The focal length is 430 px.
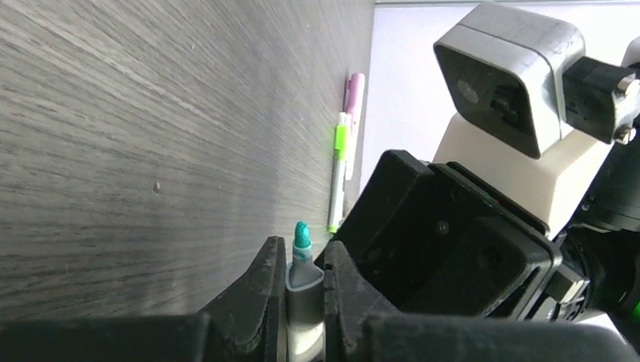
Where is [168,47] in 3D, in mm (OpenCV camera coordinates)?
(-46, -40, 131)

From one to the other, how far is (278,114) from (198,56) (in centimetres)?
9.6

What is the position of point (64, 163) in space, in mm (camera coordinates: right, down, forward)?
(-56, -4, 92)

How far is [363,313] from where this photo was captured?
8.3 cm

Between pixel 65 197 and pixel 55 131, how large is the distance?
1.4 centimetres

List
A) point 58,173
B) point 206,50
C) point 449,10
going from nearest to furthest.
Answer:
point 58,173
point 206,50
point 449,10

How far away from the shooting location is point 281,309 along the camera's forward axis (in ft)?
0.334

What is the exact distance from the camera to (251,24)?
195mm

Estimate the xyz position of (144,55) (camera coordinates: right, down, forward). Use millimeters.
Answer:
(-48, -35, 119)

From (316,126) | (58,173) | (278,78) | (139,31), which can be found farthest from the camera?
(316,126)

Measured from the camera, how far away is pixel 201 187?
0.157m

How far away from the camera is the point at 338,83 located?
0.436 m

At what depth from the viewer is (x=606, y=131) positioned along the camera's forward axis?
141mm

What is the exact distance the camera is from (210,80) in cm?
15.8

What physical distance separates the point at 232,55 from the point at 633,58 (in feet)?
0.515

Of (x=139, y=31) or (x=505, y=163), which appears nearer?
(x=139, y=31)

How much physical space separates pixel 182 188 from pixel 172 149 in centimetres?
1.4

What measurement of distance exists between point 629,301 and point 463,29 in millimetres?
157

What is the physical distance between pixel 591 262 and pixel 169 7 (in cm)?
20.3

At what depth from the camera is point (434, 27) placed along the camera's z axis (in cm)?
74.8

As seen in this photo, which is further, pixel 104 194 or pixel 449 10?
pixel 449 10

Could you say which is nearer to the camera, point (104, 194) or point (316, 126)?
point (104, 194)

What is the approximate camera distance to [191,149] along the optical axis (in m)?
0.147
